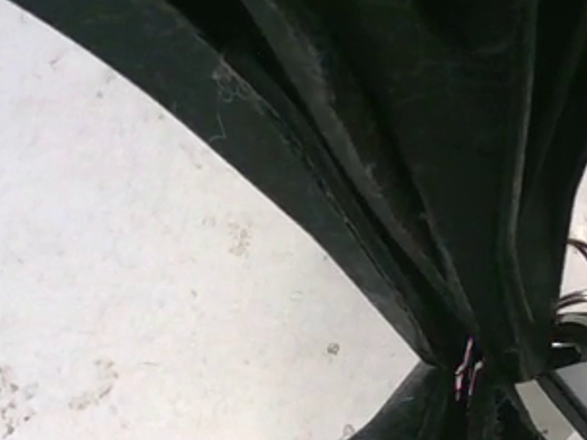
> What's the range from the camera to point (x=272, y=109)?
About 8 cm
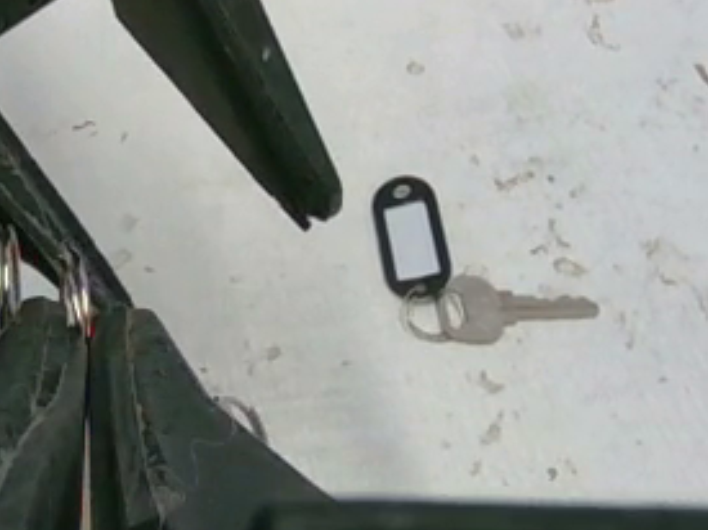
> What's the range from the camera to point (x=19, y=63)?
About 42 cm
